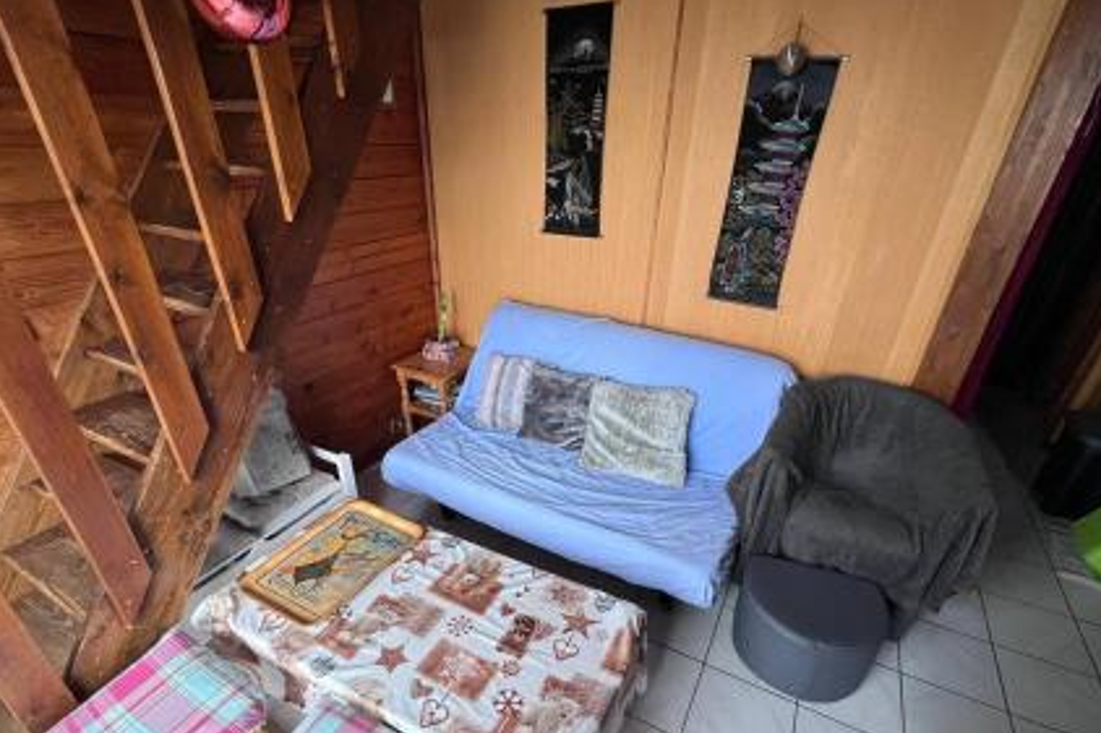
Next: the surface at (x=737, y=139) or the wooden beam at pixel (x=1031, y=163), which is closer to the camera? Answer: The wooden beam at pixel (x=1031, y=163)
distance camera the gray throw pillow at pixel (x=640, y=431)
Measure in m. Answer: 2.80 meters
Kindly provide the distance between the gray throw pillow at pixel (x=640, y=431) and the pouf at pixel (x=807, y=627). Measure in m. Answer: 1.04 meters
ok so the patterned tablecloth and the pouf at pixel (x=807, y=627), which one is further away from the camera in this shot Answer: The pouf
From the camera, how far is the surface at (x=906, y=155) in m? Answer: 2.37 meters
